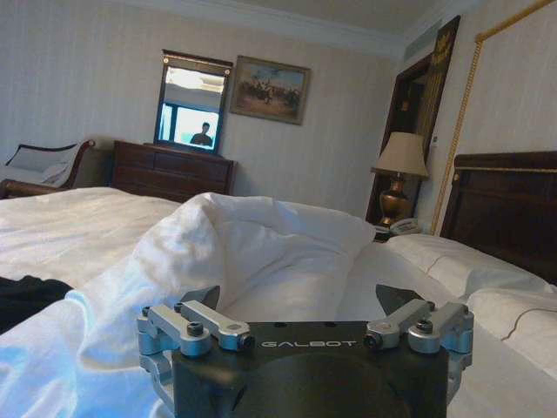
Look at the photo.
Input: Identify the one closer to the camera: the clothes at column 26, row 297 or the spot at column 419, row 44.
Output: clothes at column 26, row 297
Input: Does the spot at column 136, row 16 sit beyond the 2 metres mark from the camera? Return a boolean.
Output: true
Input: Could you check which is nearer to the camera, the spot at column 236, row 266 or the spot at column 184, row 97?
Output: spot at column 236, row 266
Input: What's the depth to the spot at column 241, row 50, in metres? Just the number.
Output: 3.66
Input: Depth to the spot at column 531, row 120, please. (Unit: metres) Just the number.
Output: 1.67
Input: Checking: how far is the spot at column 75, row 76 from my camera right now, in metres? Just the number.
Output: 3.64
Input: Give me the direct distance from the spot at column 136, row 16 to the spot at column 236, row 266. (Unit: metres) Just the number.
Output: 3.92
